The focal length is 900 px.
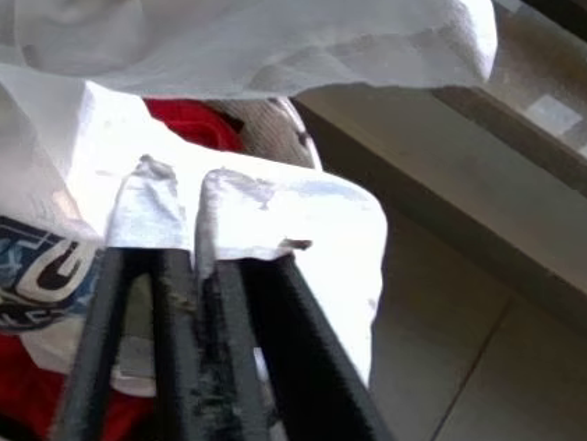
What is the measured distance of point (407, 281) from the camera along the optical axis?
1.070m

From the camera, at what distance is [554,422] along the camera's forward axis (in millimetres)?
1062

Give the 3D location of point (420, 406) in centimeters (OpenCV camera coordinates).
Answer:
(13.2, 20.3, 102.6)

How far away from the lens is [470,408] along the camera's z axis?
1.041m

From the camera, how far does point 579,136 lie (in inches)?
33.41

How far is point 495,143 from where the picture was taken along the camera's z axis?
0.883 metres

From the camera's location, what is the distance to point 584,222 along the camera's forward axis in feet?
3.008

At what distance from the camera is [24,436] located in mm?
597

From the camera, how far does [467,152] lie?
0.922 metres

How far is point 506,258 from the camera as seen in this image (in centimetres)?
104.8
